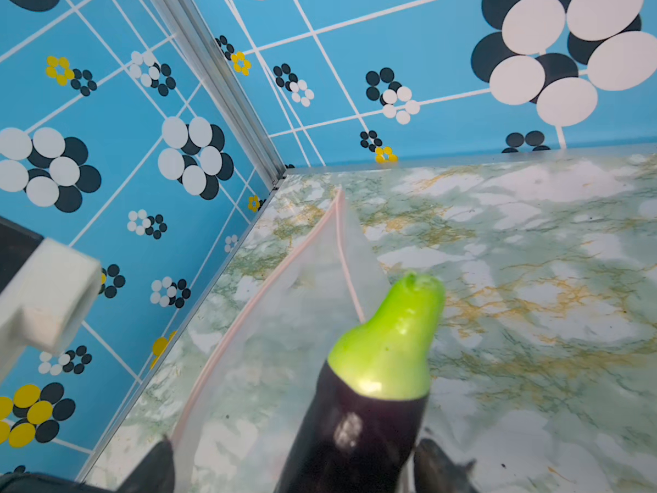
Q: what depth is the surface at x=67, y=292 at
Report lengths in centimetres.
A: 11.6 cm
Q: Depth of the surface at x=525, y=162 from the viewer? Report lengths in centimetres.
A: 47.3 cm
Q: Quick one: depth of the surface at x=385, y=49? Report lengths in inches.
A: 19.3 in
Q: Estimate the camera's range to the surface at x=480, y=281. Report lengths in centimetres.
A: 39.2 cm
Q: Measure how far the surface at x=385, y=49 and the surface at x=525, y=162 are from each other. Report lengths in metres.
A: 0.216 m
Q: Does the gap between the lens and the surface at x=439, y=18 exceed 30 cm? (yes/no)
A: yes
